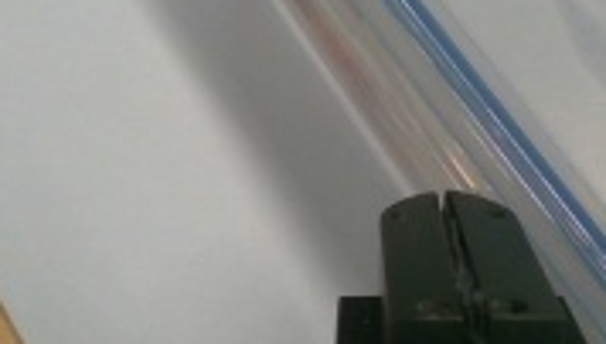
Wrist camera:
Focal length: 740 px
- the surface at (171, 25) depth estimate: 8.1 inches.
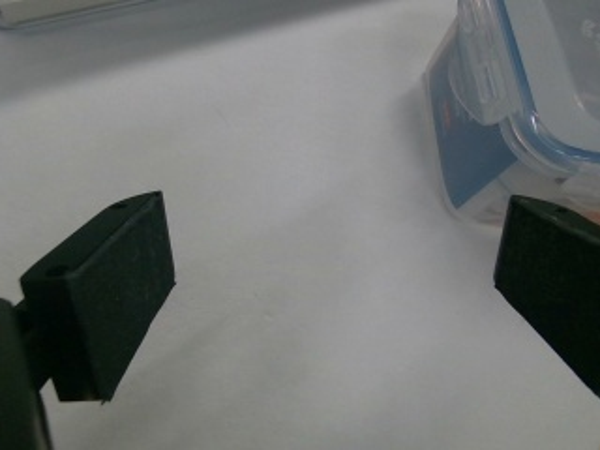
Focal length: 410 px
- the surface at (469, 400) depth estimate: 6.4 inches.
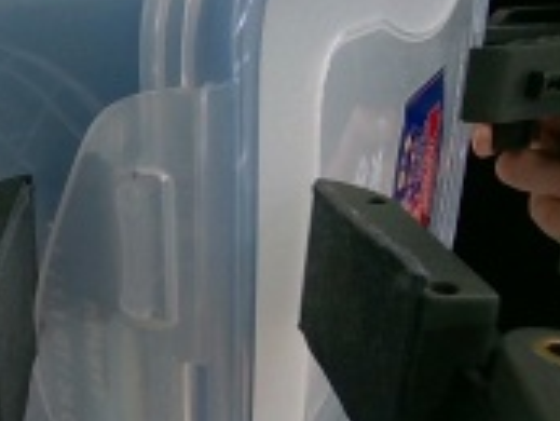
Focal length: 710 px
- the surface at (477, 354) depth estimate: 3.4 inches.
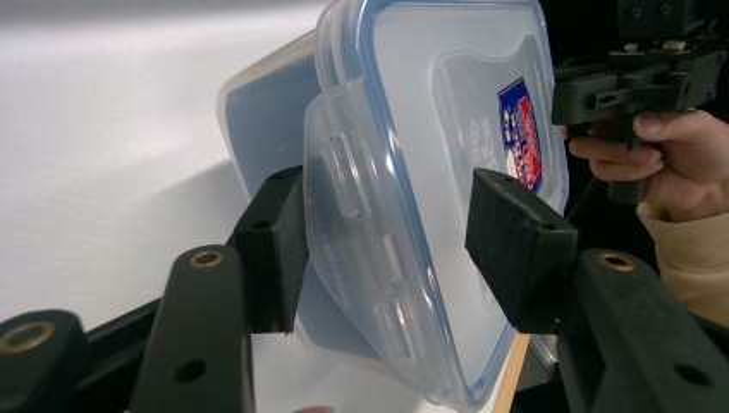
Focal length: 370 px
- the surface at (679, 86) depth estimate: 8.1 inches.
